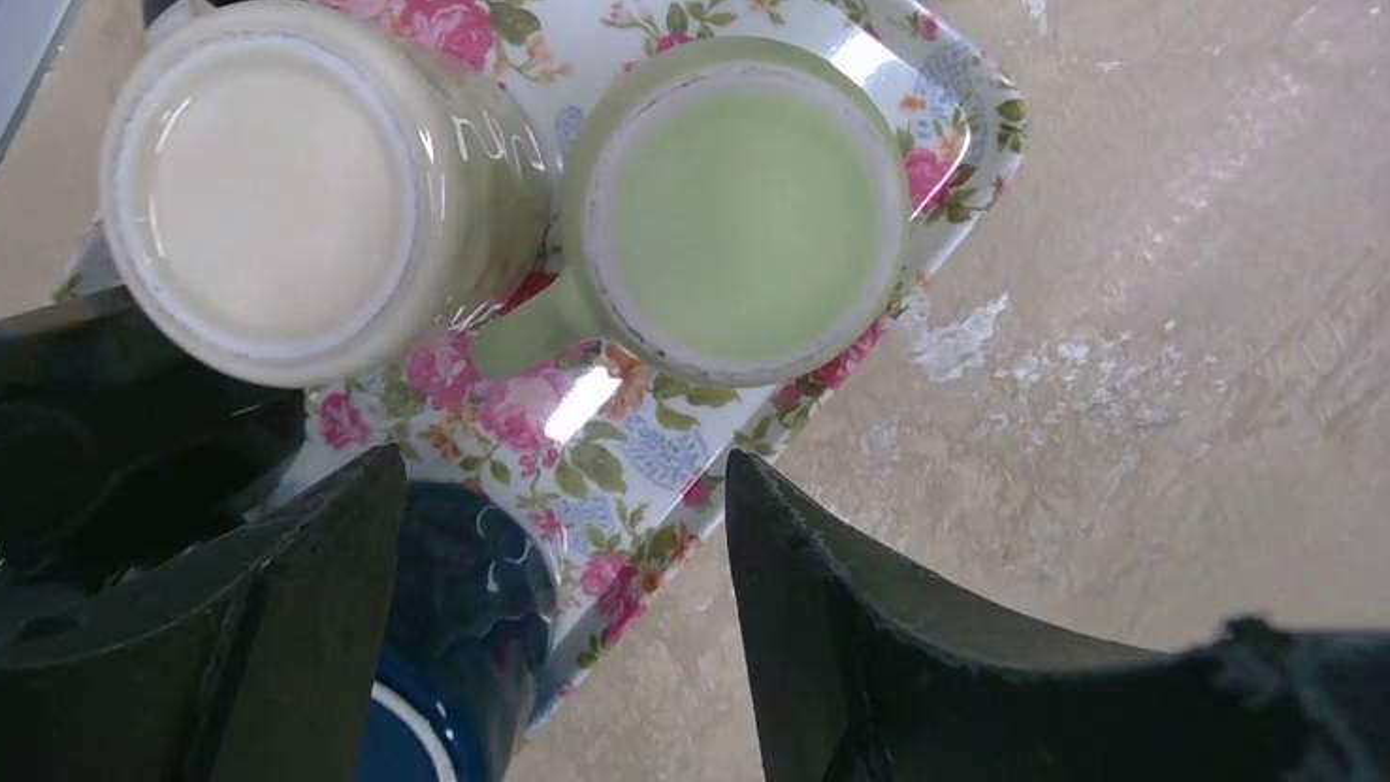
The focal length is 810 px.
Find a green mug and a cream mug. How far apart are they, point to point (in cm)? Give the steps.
Green mug: at (739, 217), depth ≈ 14.4 cm
Cream mug: at (270, 189), depth ≈ 16.9 cm
Gap across the image ≈ 9.4 cm
Depth gap = 16.9 − 14.4 = 2.5 cm
Distance = √(gap across the image² + depth gap²) = √(9.4² + 2.5²) = 9.7 cm
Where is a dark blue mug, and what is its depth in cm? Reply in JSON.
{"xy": [454, 613], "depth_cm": 22.0}
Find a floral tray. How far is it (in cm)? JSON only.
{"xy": [654, 443], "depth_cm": 26.1}
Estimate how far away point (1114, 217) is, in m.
0.235
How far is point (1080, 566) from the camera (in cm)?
25.8
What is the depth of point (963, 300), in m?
0.245
